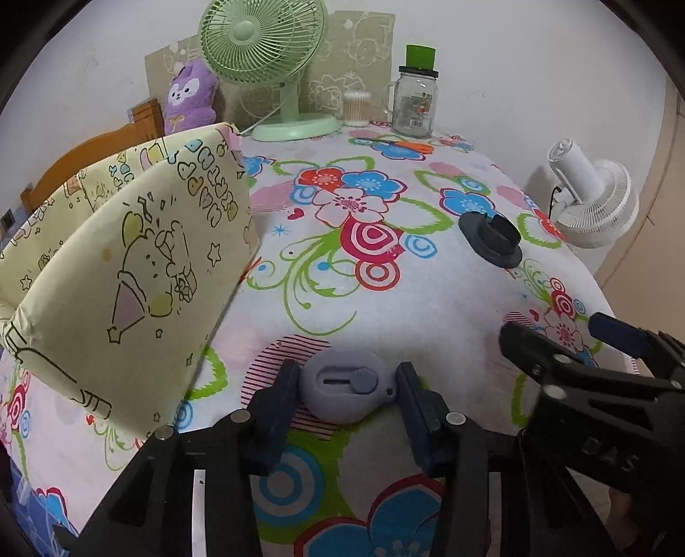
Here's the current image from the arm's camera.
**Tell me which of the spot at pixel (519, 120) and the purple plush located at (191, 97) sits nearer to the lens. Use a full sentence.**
Of the spot at pixel (519, 120) and the purple plush located at (191, 97), the shallower in depth is the purple plush located at (191, 97).

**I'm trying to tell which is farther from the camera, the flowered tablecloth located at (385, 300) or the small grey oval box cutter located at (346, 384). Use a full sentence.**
Of the flowered tablecloth located at (385, 300) and the small grey oval box cutter located at (346, 384), the one sitting further away is the flowered tablecloth.

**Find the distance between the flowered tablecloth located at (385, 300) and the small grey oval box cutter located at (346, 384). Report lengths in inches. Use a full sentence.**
The straight-line distance between the flowered tablecloth located at (385, 300) and the small grey oval box cutter located at (346, 384) is 2.5 in.

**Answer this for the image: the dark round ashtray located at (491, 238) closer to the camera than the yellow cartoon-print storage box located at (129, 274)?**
Nope

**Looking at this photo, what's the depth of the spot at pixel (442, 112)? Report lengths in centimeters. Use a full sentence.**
From the lens, the spot at pixel (442, 112) is about 47.8 cm away.

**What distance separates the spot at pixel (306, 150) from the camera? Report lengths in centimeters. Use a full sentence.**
The estimated depth of the spot at pixel (306, 150) from the camera is 34.5 cm.

